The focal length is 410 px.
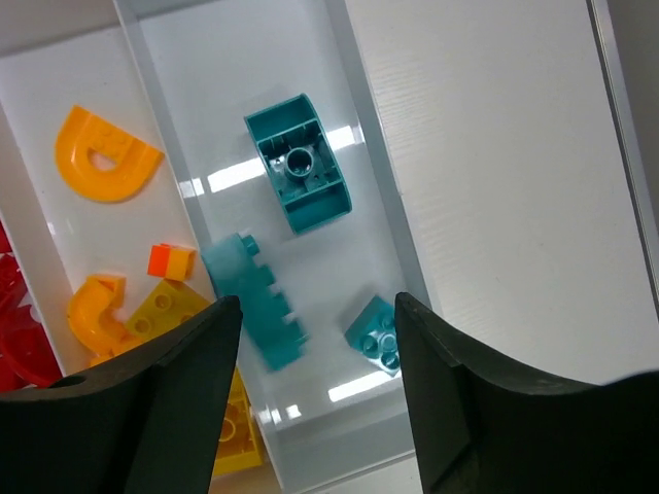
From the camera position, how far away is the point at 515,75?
9.51 inches

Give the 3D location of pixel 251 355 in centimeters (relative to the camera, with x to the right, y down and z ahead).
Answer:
(-4.5, 6.0, 23.1)

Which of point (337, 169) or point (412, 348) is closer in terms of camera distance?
point (412, 348)

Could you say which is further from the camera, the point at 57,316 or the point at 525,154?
the point at 525,154

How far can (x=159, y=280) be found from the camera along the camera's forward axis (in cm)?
22.3

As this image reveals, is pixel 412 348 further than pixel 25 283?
No

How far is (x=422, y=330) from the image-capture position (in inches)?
4.10

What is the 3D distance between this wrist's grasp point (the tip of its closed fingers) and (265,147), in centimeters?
8.5

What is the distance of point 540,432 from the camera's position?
50mm

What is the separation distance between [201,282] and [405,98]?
0.16 m

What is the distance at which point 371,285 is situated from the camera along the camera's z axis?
0.24 metres

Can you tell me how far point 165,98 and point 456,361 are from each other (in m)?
0.20

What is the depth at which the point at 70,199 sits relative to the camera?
216mm

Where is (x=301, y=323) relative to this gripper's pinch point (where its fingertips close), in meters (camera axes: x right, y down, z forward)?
(-0.012, 0.023, 0.086)

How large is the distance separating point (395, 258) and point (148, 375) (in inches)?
7.00

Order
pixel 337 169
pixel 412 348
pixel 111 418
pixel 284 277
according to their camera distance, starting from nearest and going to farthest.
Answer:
pixel 111 418, pixel 412 348, pixel 337 169, pixel 284 277

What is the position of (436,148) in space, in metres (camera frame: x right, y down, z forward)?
(0.062, -0.060, 0.240)

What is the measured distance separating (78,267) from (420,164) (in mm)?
200

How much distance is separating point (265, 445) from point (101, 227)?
0.477ft

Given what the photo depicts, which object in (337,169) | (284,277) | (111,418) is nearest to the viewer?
(111,418)

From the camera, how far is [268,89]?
0.22 meters

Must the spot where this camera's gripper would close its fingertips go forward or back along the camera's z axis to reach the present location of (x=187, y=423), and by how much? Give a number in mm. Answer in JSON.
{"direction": "back", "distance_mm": 55}

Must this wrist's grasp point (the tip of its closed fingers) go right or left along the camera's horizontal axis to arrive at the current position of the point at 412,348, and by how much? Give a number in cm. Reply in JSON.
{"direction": "right", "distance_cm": 2.8}

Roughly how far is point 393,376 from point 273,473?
0.09m

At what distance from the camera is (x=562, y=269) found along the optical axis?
25.7 cm

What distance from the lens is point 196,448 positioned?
0.10 meters

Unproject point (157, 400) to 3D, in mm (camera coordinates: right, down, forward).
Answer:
(-34, 29, 78)
